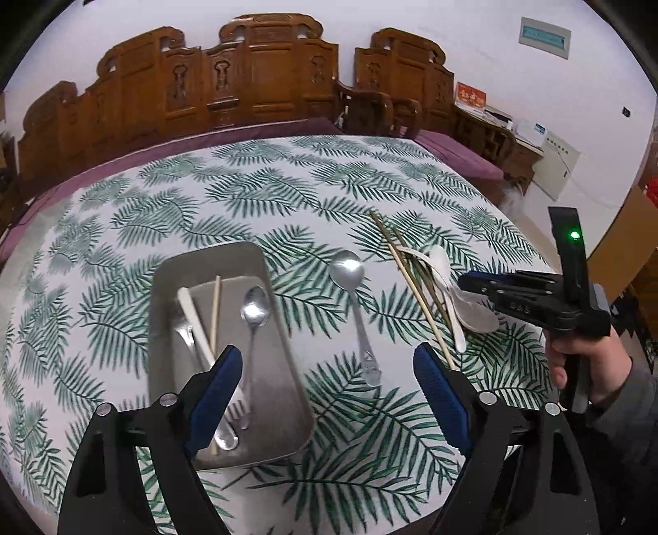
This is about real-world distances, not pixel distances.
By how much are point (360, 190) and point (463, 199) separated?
0.249m

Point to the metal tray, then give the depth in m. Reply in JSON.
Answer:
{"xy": [284, 370], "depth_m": 0.226}

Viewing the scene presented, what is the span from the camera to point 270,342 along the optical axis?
243mm

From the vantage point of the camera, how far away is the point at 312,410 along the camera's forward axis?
20.4 cm

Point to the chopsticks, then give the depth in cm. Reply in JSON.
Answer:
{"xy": [415, 288], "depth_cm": 30.3}

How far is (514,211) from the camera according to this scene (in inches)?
56.81

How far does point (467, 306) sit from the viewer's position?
28.6 cm

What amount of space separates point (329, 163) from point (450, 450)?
0.555 meters

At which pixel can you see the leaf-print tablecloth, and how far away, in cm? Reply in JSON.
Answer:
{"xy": [255, 194], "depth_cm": 41.7}

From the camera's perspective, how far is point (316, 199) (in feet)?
1.364

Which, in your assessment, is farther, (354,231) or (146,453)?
(354,231)

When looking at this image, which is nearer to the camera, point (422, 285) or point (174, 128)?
point (422, 285)

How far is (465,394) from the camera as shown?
7.8 cm

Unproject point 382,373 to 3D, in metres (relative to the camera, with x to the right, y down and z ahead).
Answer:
(0.053, 0.092, 0.234)

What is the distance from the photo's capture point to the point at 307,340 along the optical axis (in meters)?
0.251

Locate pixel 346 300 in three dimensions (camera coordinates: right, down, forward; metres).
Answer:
(0.021, 0.023, 0.289)

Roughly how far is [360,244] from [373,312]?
112mm

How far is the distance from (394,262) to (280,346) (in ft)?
0.619

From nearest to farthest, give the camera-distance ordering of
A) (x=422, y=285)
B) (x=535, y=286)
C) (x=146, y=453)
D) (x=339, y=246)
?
(x=146, y=453) < (x=535, y=286) < (x=422, y=285) < (x=339, y=246)

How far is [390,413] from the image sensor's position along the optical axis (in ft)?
0.680
